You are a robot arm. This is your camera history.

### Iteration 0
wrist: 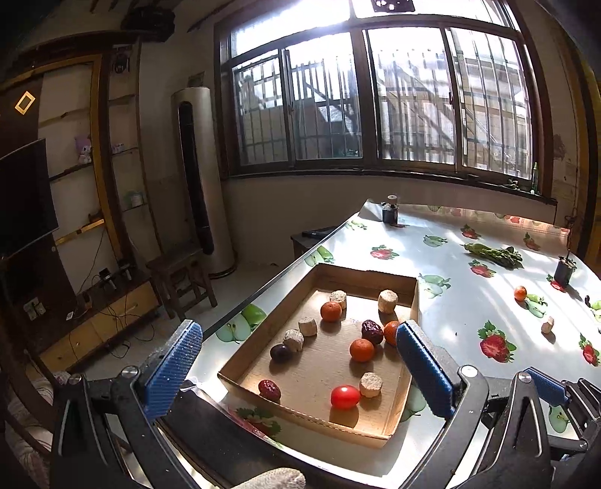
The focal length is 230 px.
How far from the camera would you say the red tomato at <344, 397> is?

roughly 0.207 meters

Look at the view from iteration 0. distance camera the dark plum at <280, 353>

roughly 0.288 meters

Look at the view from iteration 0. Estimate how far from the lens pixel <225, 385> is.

roughly 0.240 meters


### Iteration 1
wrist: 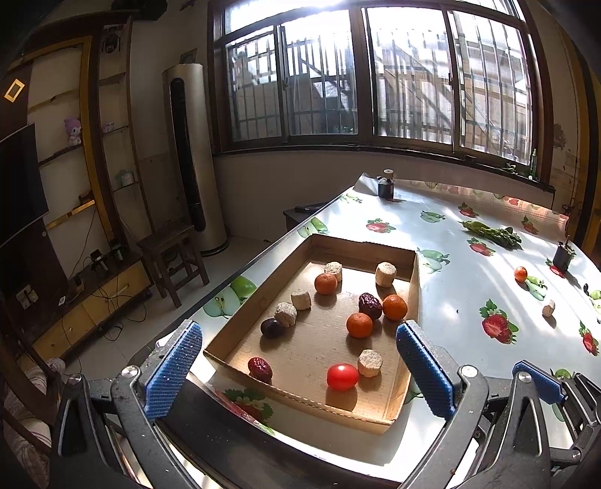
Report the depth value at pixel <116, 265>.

roughly 1.273 meters

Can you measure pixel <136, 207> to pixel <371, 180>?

roughly 1.740 meters

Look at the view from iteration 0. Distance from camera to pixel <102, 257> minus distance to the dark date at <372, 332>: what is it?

roughly 1.060 meters

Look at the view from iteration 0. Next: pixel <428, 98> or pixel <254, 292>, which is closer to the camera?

pixel <428, 98>

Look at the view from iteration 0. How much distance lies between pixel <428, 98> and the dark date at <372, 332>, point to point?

roughly 1.573 meters

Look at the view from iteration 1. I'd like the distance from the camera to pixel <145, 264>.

roughly 1.422 meters

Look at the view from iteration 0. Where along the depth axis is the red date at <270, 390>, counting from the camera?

roughly 0.234 meters

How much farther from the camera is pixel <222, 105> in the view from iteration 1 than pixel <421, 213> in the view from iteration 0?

0.967 meters

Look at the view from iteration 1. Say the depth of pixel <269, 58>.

roughly 1.359 meters

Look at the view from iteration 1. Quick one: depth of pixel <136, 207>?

roughly 1.508 meters

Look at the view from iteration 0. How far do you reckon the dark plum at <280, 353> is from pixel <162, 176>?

roughly 1.893 meters

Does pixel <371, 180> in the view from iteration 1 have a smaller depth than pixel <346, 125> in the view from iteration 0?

yes

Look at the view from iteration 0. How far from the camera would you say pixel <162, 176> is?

roughly 1.600 meters

